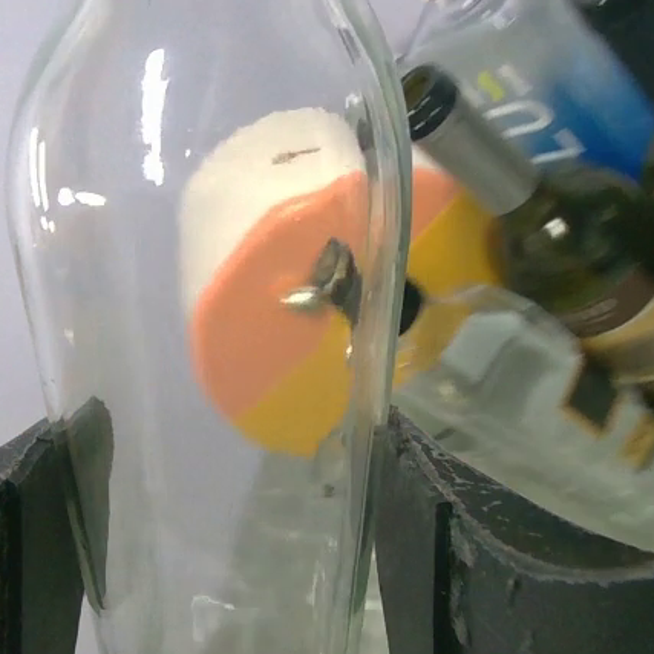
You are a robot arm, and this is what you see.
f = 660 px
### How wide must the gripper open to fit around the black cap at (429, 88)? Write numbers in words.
Two centimetres

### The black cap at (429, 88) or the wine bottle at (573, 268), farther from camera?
The wine bottle

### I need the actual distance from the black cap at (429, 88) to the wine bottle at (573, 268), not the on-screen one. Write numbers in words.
Eleven centimetres

